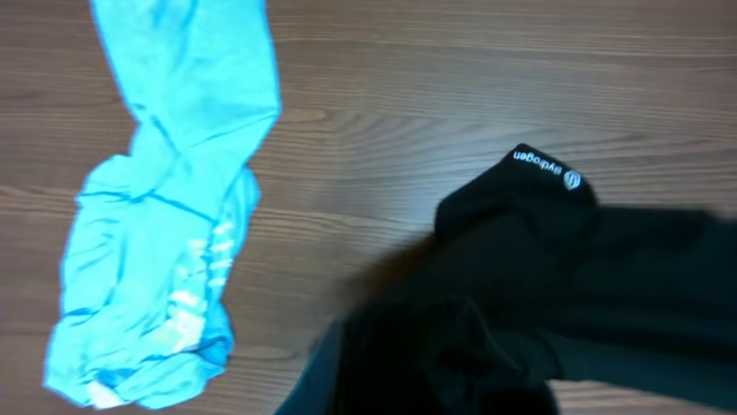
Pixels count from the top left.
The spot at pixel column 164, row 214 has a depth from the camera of 42.7 cm.
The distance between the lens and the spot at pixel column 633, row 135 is 43.2 cm.
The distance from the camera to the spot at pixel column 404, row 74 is 45.0 cm.
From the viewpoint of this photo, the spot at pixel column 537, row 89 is 44.1 cm away.
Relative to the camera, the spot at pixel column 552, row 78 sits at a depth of 44.1 cm.
